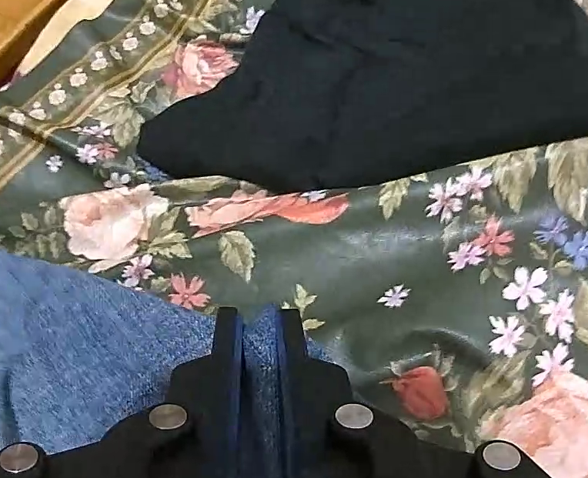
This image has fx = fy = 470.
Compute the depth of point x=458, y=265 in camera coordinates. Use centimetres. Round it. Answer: Approximately 15 centimetres.
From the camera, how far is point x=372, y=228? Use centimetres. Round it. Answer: 17 centimetres, roughly.
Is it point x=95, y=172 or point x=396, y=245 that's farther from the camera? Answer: Point x=95, y=172 is the farther one.
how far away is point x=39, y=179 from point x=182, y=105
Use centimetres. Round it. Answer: Looks like 10 centimetres.
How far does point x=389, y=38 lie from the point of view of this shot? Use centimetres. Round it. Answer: Its depth is about 28 centimetres.
